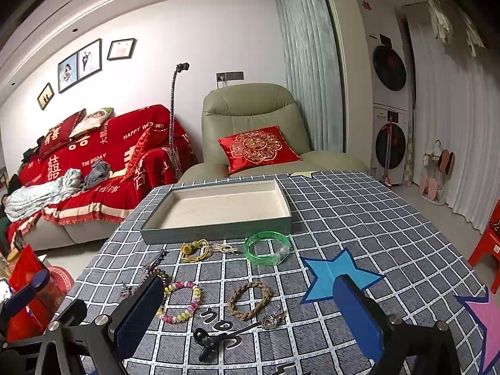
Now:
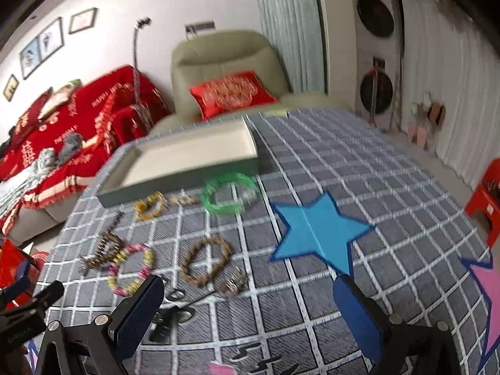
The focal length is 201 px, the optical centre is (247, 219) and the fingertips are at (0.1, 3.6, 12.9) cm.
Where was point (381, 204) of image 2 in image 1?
[390, 258]
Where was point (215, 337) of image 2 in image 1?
[257, 359]
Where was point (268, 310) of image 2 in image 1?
[300, 339]
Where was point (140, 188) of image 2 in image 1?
[184, 232]
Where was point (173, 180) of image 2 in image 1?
[216, 230]
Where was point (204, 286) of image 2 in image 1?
[249, 320]
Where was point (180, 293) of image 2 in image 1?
[227, 325]
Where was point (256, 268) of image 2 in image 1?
[291, 308]
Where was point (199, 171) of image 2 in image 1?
[238, 224]
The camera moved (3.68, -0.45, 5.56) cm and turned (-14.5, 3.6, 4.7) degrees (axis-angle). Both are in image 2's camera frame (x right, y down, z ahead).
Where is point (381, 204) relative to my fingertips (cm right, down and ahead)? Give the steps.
Match in image 1: (390, 258)
Lens distortion: too large to triangulate
Depth: about 23.6 cm
Right of the camera: about 18.7 cm
Down from the camera: about -2.2 cm
Offset = (right, down, depth) - fingertips = (18.7, -2.2, 23.6) - (0.1, 3.6, 12.9) = (18.6, -5.8, 10.7) cm
Is that point where the fingertips would close? no
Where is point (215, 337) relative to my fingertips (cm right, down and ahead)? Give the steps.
Match in image 1: (257, 359)
Lens distortion: too large to triangulate
Depth: about 15.0 cm
Right of the camera: about -2.8 cm
Down from the camera: about 10.2 cm
Offset = (right, down, depth) - fingertips = (-2.8, 10.2, 15.0) - (0.1, 3.6, 12.9) = (-2.9, 6.6, 2.1) cm
Is that point where the fingertips would close? no
